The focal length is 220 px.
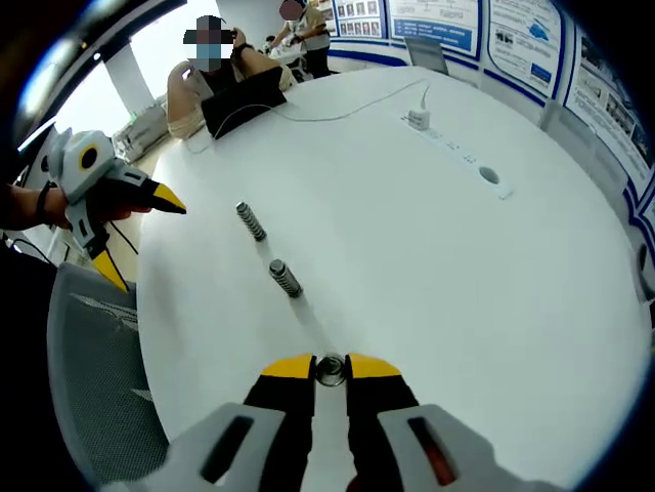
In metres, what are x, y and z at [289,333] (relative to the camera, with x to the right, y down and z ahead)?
(-0.041, 0.076, 0.193)

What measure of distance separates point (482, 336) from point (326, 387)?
0.518ft

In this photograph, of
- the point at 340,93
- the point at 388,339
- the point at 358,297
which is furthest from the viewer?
the point at 340,93

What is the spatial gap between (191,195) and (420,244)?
382 mm

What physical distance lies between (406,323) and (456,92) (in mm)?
758

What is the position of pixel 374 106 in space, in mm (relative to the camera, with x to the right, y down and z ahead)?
(98, -345, 410)

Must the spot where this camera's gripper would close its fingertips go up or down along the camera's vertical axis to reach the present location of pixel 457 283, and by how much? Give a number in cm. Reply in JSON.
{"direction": "up", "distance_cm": 3.1}

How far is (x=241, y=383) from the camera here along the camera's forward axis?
17.0 cm

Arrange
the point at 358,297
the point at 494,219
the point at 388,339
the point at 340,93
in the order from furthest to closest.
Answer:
1. the point at 340,93
2. the point at 494,219
3. the point at 358,297
4. the point at 388,339

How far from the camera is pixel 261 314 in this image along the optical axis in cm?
20.5

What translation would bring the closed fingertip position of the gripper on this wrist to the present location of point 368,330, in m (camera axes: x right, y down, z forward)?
(0.030, 0.008, 0.061)

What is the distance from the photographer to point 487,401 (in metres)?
0.13

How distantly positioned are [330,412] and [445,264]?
0.607 feet

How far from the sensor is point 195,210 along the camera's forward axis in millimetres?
301

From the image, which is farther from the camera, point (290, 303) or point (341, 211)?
point (341, 211)

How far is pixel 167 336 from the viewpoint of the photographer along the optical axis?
0.649ft

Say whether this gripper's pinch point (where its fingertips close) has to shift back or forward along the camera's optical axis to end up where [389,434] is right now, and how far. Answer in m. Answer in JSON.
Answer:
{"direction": "back", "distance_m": 0.080}

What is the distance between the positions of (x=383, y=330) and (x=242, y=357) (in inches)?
5.51

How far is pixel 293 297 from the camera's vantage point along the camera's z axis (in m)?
0.21

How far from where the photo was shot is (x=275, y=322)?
200 mm

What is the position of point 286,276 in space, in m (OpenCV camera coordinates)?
(-0.037, 0.018, 0.170)

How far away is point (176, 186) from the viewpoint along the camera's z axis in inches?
14.03

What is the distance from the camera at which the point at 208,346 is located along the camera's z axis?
190mm

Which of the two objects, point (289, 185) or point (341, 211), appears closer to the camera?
point (341, 211)

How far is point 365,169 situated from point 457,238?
16.0cm

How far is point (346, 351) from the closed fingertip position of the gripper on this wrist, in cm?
6.0

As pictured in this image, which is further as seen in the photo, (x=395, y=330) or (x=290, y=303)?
(x=290, y=303)
